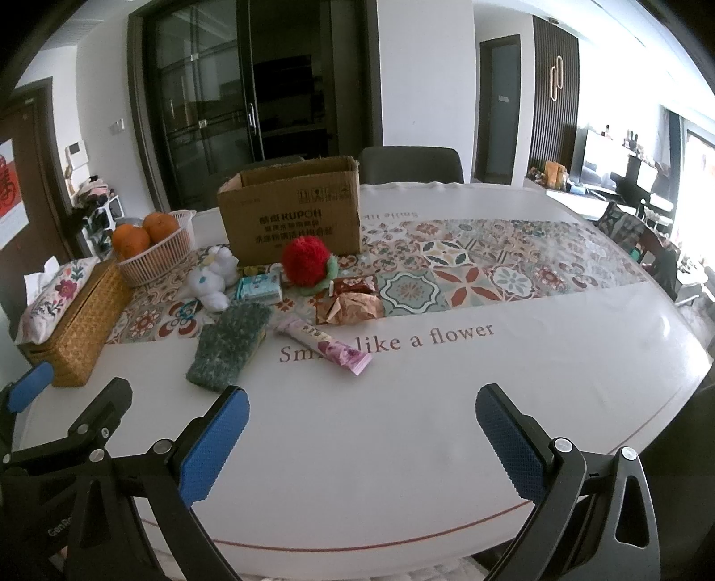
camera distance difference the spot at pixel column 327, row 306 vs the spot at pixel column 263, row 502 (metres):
0.182
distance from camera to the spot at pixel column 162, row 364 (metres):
0.311
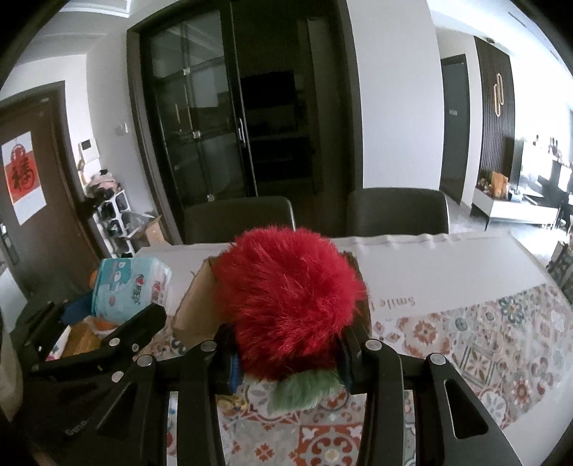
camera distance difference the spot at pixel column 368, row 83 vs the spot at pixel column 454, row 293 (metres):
0.578
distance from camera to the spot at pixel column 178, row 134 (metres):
1.323
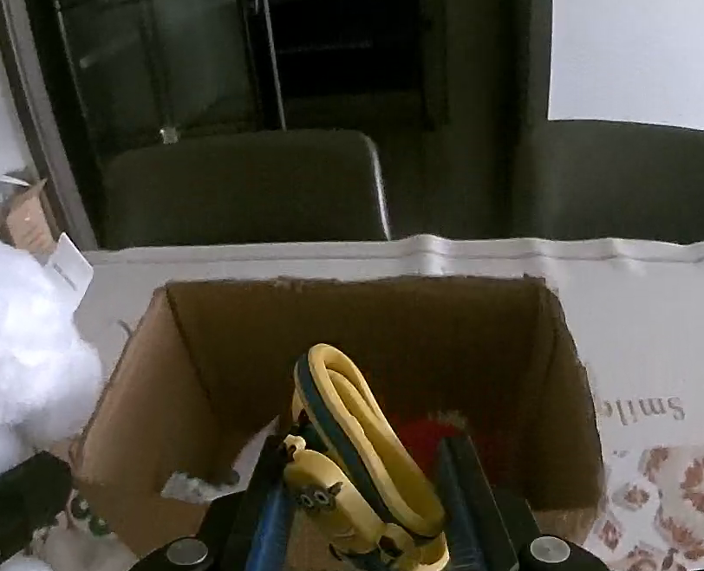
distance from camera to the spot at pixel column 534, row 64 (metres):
1.219
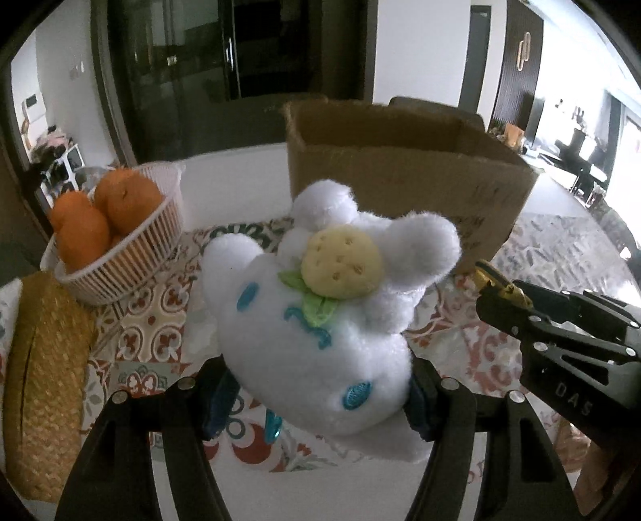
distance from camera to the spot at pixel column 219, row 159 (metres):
0.486
